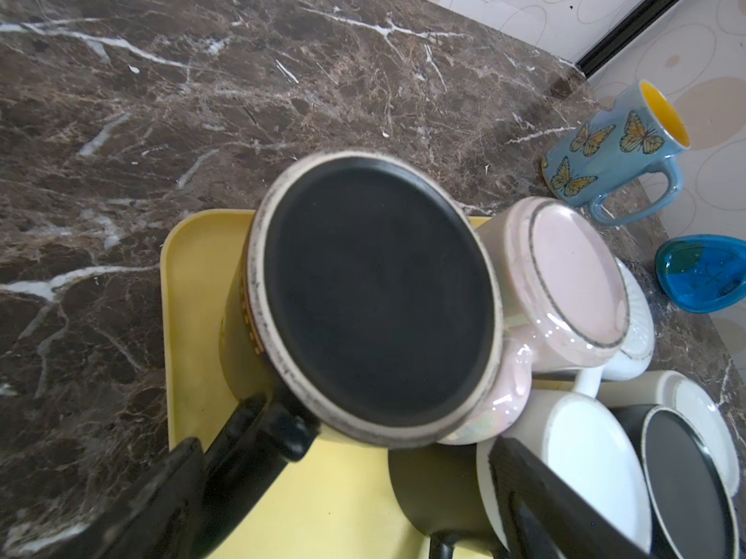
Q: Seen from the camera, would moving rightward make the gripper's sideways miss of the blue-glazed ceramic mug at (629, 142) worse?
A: no
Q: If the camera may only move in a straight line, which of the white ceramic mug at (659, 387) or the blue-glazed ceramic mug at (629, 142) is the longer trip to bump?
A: the blue-glazed ceramic mug
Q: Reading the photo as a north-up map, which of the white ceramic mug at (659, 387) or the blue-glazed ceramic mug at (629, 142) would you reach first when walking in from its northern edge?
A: the blue-glazed ceramic mug
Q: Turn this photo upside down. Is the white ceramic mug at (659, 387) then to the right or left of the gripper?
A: left
